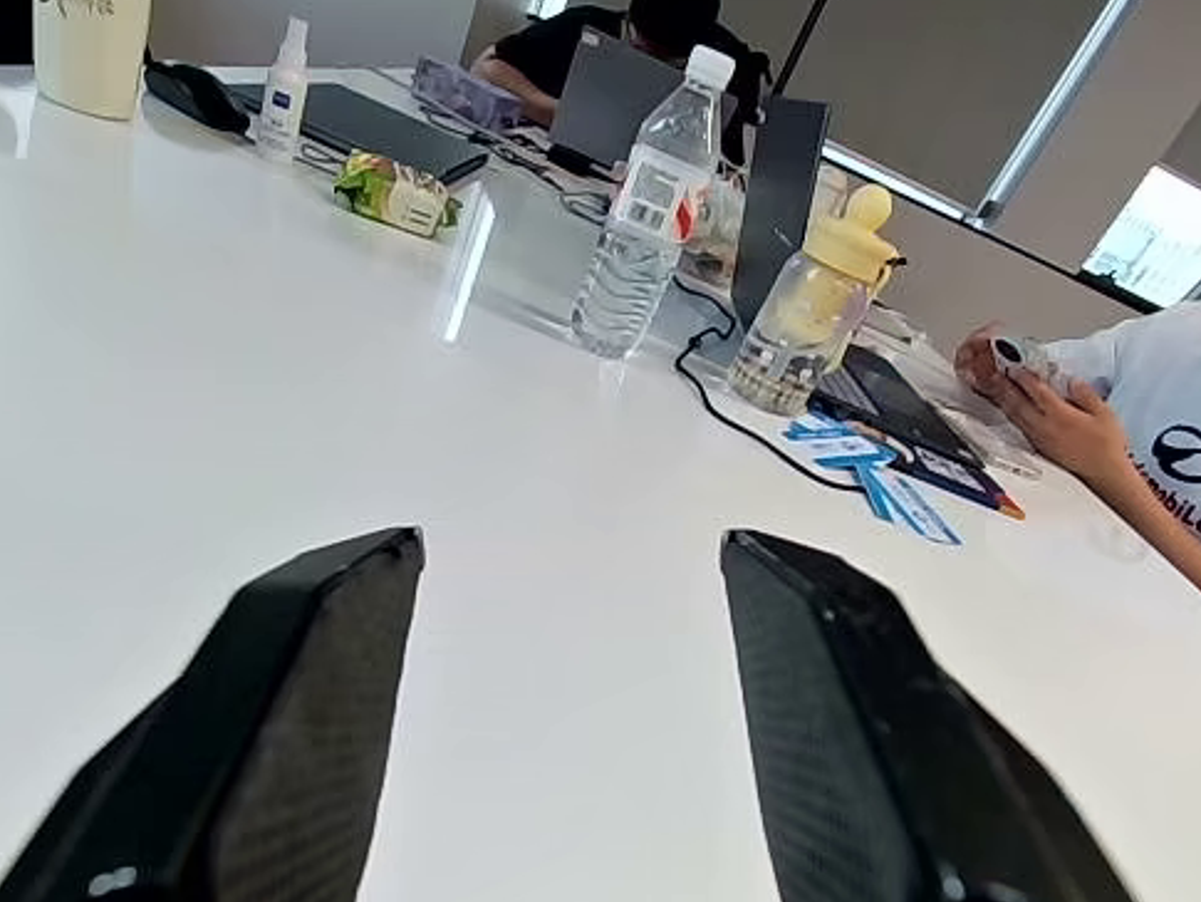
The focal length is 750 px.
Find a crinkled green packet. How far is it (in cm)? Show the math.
Pixel: (394, 194)
Edges: (385, 223), (407, 168)
Size in the image = sqrt((407 - 385)**2 + (223 - 168)**2) = 59 px
Actual size ~ 5.4 cm
Depth = focal length * actual size / size in the image = 750 * 5.4 / 59 = 68.6 cm
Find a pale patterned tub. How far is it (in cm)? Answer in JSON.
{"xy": [95, 6], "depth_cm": 56.3}
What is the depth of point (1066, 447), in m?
0.94
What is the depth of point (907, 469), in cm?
70.0
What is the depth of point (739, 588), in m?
0.10
